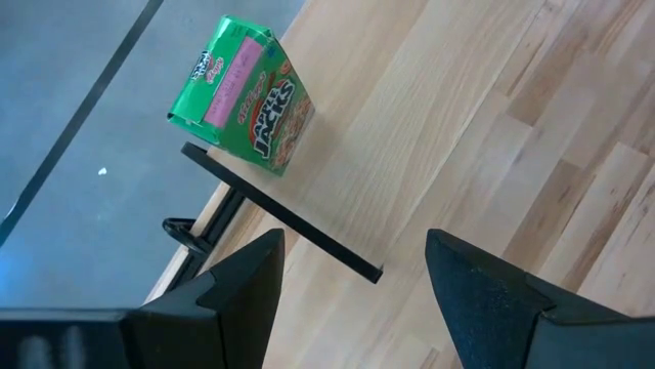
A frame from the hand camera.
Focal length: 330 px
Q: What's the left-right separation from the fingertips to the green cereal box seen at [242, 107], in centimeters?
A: 6.4 cm left
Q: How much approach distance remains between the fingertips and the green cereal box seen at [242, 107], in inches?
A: around 4.3 in
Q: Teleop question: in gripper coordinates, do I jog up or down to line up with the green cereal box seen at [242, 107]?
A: up
